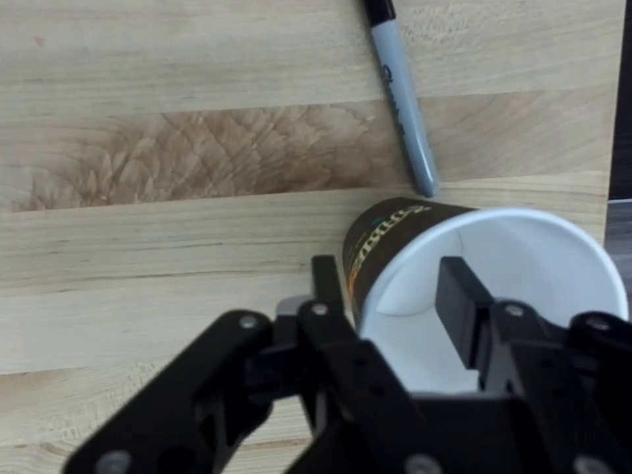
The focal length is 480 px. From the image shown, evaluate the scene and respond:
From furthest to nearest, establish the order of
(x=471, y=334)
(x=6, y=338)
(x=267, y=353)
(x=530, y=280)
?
(x=6, y=338) > (x=530, y=280) > (x=471, y=334) > (x=267, y=353)

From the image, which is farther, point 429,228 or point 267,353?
point 429,228

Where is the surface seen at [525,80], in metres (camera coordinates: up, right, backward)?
(0.079, 0.106, -0.248)

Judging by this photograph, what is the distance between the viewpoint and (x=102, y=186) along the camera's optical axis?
0.770 ft

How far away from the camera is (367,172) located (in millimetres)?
249

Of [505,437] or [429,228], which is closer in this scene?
[505,437]

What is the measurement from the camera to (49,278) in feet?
0.795

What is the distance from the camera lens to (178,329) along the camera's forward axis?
0.257m

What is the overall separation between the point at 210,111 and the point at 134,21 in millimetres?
51

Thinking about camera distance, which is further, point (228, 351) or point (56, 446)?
point (56, 446)

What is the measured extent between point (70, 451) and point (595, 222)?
0.319m

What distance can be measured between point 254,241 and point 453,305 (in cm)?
12.3

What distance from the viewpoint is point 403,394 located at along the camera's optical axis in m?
0.088

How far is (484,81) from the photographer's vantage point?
0.805ft

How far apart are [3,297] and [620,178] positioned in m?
1.508

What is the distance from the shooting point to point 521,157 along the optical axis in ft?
0.845

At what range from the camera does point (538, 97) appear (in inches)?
9.88

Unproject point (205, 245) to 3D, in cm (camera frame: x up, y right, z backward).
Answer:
(-0.5, -5.7, -24.8)

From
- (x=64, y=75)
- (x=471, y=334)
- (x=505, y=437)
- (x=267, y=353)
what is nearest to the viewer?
(x=505, y=437)

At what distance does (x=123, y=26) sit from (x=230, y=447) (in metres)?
0.194

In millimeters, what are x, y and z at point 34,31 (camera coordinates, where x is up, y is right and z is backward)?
(93, -127, -215)

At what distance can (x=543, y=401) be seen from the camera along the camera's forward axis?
8.7cm

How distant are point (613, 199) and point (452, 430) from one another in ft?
4.989
